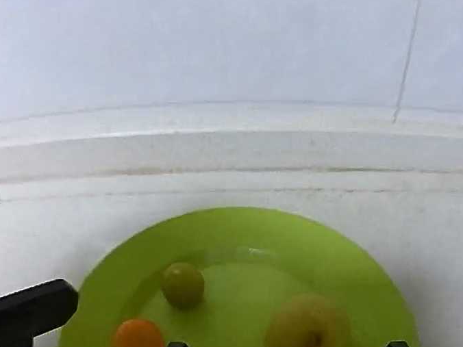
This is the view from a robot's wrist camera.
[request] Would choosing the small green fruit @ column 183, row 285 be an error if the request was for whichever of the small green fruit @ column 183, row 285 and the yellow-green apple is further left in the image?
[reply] no
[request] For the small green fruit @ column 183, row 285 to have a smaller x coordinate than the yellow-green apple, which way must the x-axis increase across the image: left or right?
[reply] right
